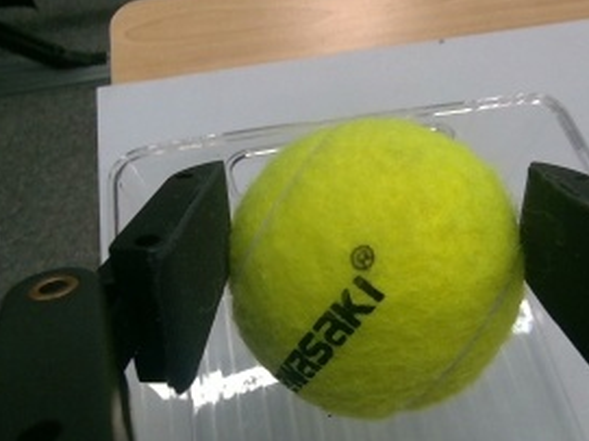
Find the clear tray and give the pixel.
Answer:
(548, 111)

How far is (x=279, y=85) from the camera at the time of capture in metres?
0.274

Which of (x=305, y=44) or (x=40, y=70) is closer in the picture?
(x=305, y=44)

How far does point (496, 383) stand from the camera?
185 millimetres

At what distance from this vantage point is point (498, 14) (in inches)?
12.92

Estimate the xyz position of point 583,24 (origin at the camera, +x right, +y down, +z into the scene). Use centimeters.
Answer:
(18.6, -12.7, 28.8)

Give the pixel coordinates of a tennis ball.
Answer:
(377,268)

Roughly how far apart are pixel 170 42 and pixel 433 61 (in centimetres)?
17.4

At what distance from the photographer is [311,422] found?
18.1cm

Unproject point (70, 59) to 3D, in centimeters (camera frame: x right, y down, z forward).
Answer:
(-53.8, -38.9, 121.8)

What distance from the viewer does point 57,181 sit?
1.089 metres

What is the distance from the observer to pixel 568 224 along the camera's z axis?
0.280 ft

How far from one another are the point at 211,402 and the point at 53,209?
0.990 meters

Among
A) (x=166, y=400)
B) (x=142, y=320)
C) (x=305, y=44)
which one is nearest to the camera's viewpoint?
(x=142, y=320)

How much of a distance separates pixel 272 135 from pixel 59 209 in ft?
3.286

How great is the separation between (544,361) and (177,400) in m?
0.152

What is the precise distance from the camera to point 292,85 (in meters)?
0.273

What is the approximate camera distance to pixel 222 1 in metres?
0.346

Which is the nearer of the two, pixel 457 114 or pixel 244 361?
pixel 457 114
